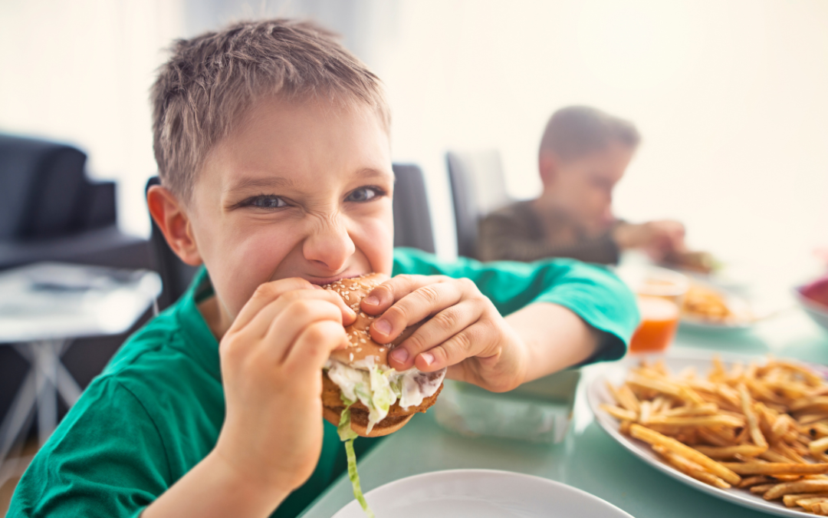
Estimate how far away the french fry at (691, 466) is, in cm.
40.3
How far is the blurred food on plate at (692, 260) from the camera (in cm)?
96.4
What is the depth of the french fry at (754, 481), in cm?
40.0
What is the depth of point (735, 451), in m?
0.418
